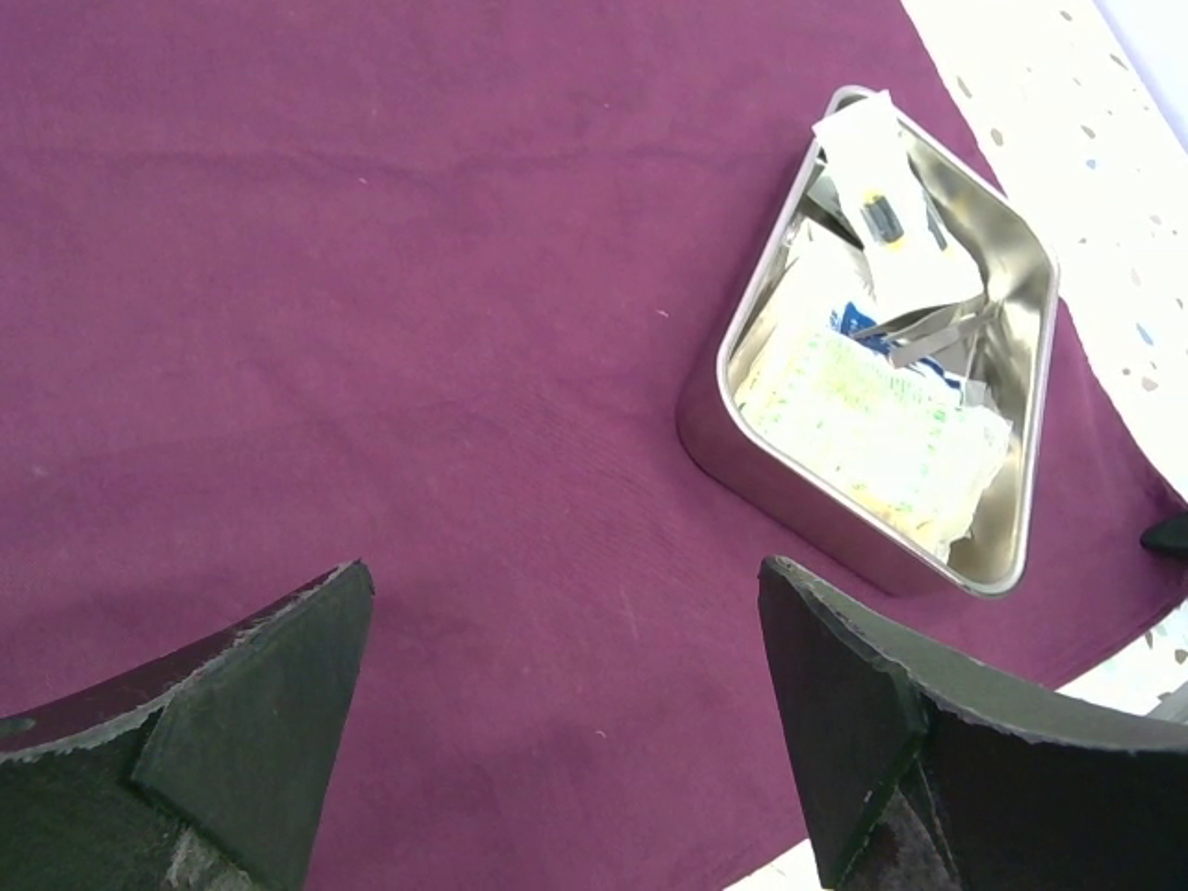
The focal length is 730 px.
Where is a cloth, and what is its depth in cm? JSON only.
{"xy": [368, 279], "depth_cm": 26.8}
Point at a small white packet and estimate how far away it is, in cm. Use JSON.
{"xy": [921, 268], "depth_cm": 37.7}
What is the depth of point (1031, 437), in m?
0.327
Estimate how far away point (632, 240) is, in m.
0.329
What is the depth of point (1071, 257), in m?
0.495
